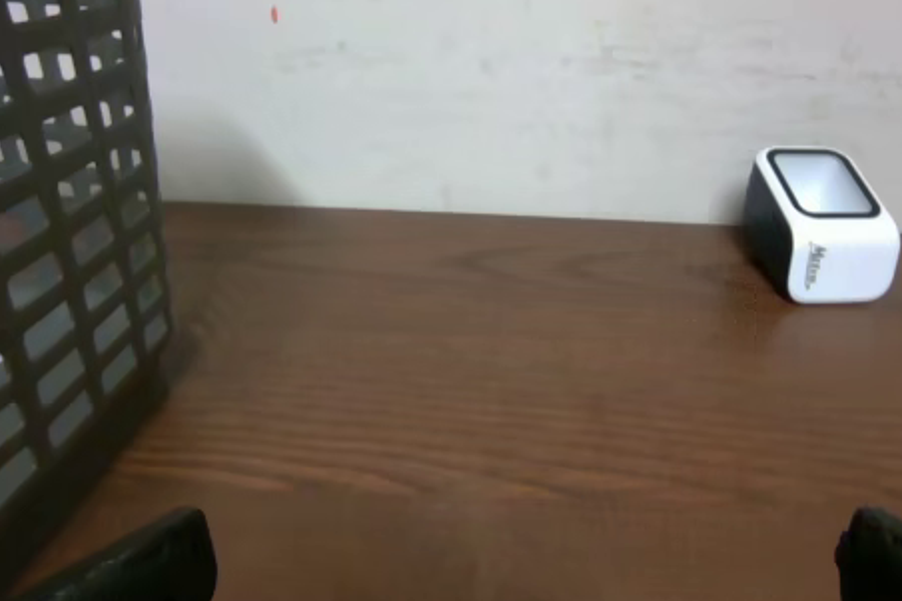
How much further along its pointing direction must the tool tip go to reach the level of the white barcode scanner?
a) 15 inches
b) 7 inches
a
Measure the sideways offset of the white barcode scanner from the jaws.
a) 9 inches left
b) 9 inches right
b
